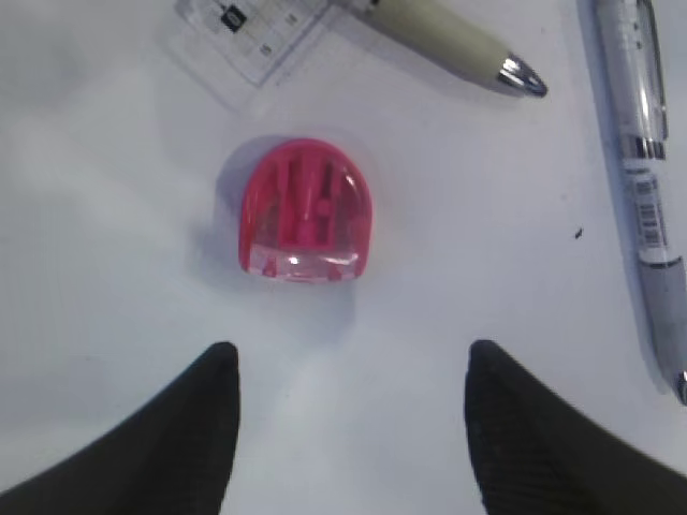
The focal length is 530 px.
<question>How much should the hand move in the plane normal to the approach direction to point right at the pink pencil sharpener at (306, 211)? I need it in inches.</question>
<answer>left 0.5in / up 1.1in</answer>
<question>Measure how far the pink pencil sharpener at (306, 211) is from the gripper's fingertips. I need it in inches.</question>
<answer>1.9in</answer>
